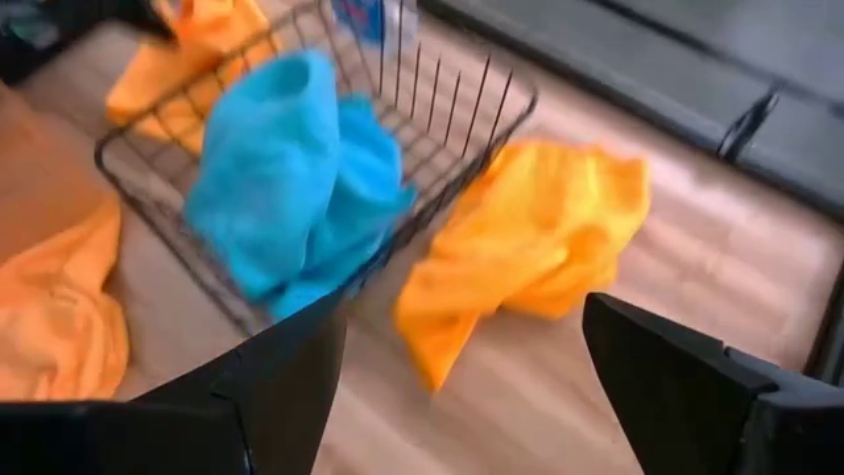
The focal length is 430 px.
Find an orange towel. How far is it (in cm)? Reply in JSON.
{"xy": [546, 218], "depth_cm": 41.8}
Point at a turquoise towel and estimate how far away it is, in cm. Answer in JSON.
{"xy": [300, 198], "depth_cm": 32.3}
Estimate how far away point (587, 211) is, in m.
0.42
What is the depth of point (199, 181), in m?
0.35
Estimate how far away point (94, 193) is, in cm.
44.3
